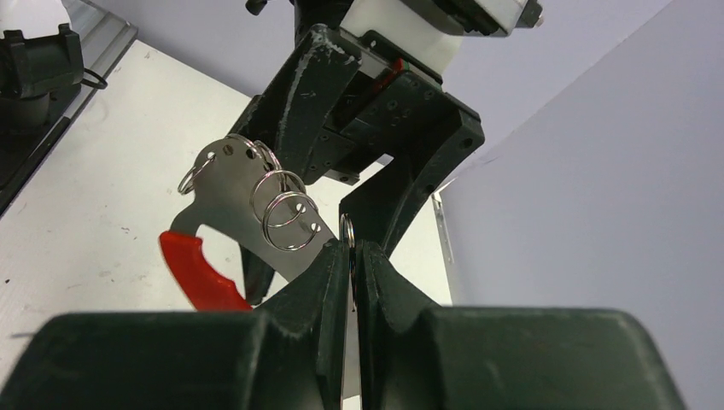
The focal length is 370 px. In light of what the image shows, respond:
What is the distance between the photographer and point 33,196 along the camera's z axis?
0.41 m

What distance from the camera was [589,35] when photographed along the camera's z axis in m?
0.67

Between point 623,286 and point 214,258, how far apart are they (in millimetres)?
594

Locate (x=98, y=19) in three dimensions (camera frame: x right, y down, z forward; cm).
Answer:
(-43.0, -30.6, 60.4)

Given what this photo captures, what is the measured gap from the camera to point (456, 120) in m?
0.18

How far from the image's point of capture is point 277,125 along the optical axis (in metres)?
0.16

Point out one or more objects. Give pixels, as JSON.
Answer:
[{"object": "keyring", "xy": [267, 228]}]

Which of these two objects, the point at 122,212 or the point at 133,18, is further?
the point at 133,18

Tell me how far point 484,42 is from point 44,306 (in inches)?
29.33

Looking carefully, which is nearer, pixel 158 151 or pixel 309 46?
pixel 309 46

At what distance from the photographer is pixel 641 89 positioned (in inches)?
24.62

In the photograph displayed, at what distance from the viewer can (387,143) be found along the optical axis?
0.664 ft

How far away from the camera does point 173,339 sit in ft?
0.11

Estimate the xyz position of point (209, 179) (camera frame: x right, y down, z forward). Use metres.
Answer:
(-0.061, -0.010, 0.150)

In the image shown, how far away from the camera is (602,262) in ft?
1.92

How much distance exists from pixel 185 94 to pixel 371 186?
545mm

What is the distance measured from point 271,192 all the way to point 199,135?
0.52m

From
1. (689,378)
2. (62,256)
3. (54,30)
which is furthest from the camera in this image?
(689,378)
